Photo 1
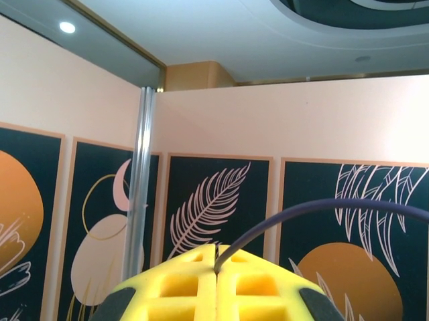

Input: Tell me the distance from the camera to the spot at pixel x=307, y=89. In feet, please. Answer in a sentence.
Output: The estimated depth of the spot at pixel x=307, y=89 from the camera is 2.2 feet.
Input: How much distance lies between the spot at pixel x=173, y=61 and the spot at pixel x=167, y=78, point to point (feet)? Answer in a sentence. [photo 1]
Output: The straight-line distance between the spot at pixel x=173, y=61 and the spot at pixel x=167, y=78 is 0.7 feet.
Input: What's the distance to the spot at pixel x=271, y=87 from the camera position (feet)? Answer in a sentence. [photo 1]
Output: The camera sees the spot at pixel x=271, y=87 at a depth of 2.4 feet.
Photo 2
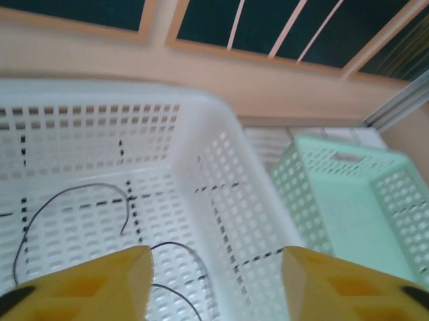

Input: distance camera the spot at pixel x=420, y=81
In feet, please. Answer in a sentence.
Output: By my estimate, the spot at pixel x=420, y=81 is 1.9 feet from the camera.
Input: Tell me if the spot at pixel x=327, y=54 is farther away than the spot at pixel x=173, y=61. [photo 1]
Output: no
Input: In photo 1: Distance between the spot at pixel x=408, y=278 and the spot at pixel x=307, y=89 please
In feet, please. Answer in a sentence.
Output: distance from the spot at pixel x=408, y=278 to the spot at pixel x=307, y=89 is roughly 1.6 feet
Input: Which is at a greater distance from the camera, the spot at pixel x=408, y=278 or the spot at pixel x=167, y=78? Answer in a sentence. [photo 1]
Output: For the spot at pixel x=408, y=278 versus the spot at pixel x=167, y=78, the deeper object is the spot at pixel x=167, y=78.
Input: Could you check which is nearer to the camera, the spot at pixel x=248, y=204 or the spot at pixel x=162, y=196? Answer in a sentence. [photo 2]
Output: Comparing the spot at pixel x=248, y=204 and the spot at pixel x=162, y=196, the smaller distance from the camera belongs to the spot at pixel x=248, y=204.
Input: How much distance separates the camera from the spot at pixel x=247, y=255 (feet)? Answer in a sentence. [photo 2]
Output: From the lens, the spot at pixel x=247, y=255 is about 0.9 feet away.
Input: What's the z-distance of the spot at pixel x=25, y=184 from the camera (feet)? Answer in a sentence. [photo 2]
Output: The scene depth at the spot at pixel x=25, y=184 is 0.8 feet.
